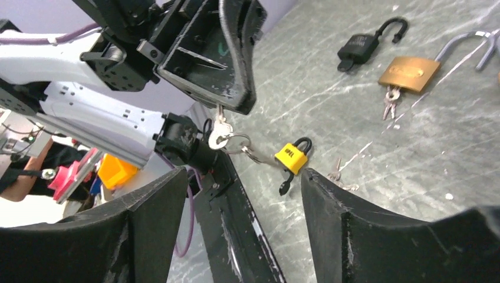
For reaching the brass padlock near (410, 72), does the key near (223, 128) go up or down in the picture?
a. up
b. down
a
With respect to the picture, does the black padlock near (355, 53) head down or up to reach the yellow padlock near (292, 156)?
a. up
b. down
b
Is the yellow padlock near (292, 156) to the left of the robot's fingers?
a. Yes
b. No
b
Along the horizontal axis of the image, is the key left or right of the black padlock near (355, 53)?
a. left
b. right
a
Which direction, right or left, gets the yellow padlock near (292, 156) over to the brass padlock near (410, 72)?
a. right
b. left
a
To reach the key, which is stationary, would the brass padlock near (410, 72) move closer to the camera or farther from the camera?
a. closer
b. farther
a
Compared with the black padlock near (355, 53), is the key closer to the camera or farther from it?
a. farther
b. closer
b
